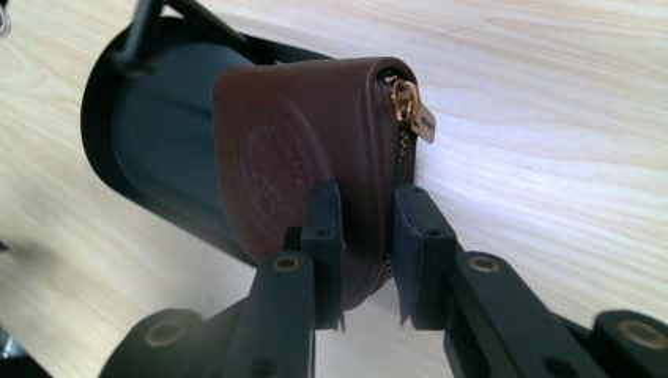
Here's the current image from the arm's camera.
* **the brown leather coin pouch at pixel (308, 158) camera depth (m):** 0.114
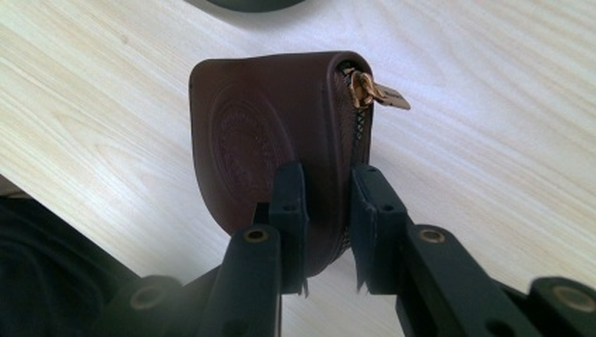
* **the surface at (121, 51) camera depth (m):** 0.219
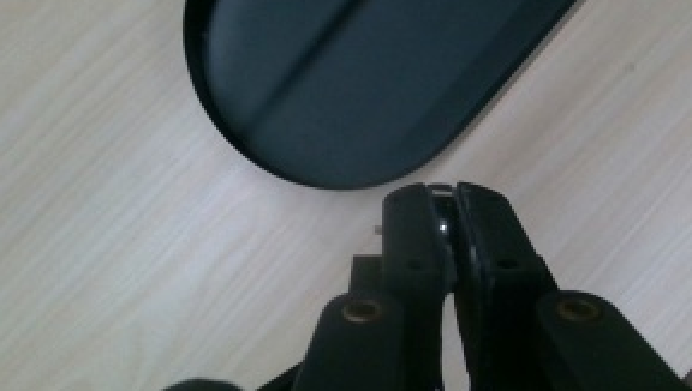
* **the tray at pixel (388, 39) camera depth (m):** 0.283
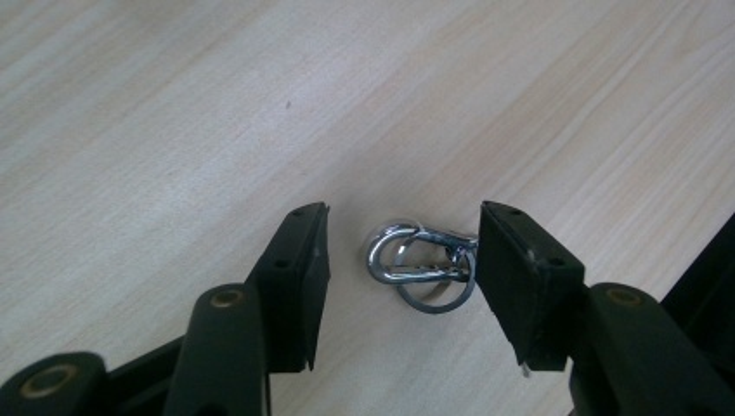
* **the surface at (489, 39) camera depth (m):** 0.148
